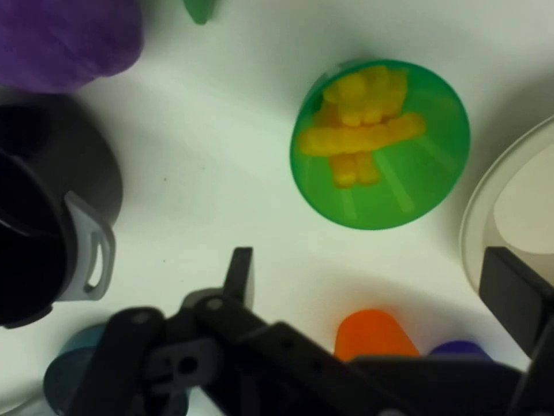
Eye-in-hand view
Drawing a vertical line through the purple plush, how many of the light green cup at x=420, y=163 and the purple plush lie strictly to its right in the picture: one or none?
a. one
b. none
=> a
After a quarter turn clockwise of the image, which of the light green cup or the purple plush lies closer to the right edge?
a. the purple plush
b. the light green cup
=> a
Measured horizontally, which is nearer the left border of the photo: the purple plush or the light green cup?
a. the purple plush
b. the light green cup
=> a
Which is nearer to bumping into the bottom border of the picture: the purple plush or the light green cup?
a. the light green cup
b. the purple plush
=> a
